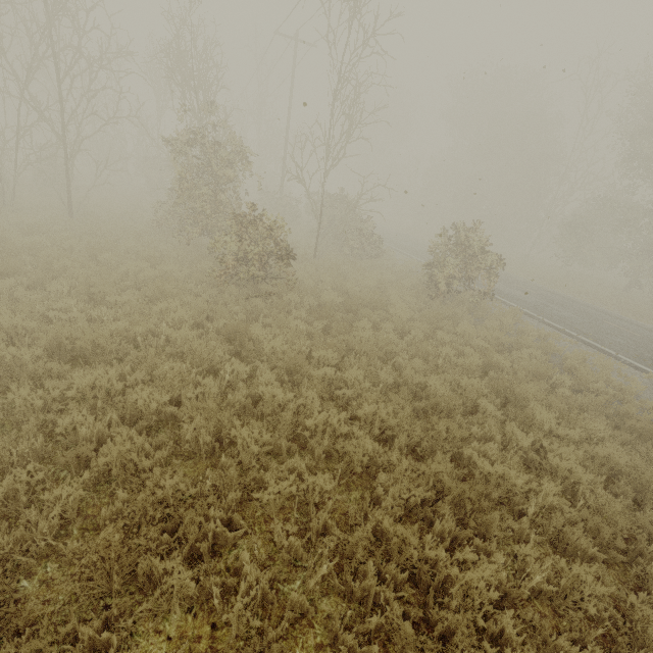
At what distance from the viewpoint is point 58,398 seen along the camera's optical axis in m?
5.05

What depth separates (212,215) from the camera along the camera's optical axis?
12.2 metres

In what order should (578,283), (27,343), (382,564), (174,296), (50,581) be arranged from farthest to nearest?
(578,283)
(174,296)
(27,343)
(382,564)
(50,581)

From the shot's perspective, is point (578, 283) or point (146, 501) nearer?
point (146, 501)

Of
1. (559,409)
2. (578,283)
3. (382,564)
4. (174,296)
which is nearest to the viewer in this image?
(382,564)

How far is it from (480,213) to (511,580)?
110ft

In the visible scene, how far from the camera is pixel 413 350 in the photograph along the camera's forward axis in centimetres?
842

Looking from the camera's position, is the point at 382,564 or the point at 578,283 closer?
the point at 382,564

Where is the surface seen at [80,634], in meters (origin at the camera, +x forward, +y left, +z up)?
(2.49, 1.88, -2.35)

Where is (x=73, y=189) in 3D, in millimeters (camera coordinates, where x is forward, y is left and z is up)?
(20656, 15976, 8682)

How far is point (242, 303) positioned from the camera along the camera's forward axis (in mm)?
8992

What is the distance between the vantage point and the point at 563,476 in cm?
516

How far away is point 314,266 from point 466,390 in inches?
364

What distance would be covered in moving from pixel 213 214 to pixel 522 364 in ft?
37.4

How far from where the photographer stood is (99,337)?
5.92 metres

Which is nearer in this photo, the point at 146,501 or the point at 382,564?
the point at 146,501

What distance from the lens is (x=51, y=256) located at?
352 inches

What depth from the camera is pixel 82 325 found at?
6402 mm

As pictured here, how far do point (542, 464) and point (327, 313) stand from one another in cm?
586

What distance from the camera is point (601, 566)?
4.25 metres
